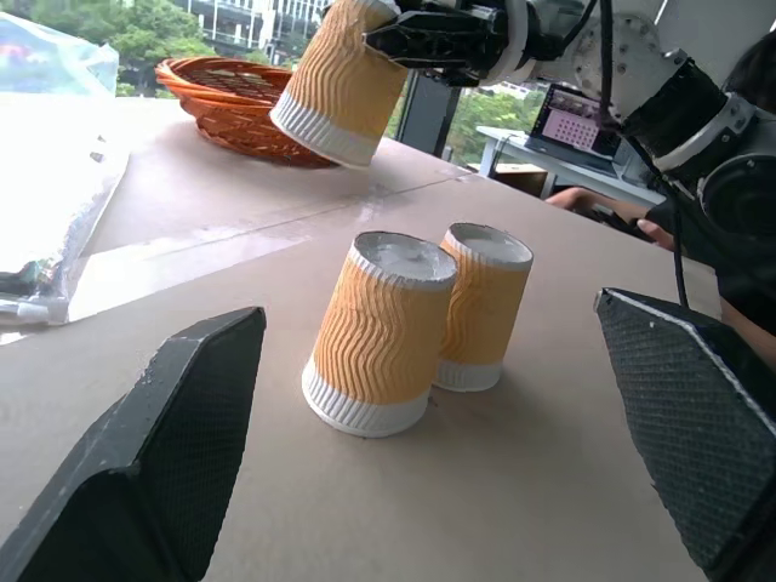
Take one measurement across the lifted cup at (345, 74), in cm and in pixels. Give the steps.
Physical span ≈ 6.7 cm
Endpoints: (304, 51), (395, 102)
Span in pixels = sqrt((395 - 304)^2 + (102 - 51)^2) = 104 px
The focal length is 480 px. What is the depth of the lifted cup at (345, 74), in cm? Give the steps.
Distance = focal length * physical span / span in pixels = 480 * 6.7 / 104 = 30.9 cm
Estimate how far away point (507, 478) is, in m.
0.228
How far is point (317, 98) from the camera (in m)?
0.306
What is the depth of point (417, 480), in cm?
21.3
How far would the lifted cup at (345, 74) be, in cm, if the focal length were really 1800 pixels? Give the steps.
Distance = focal length * physical span / span in pixels = 1800 * 6.7 / 104 = 116.0 cm
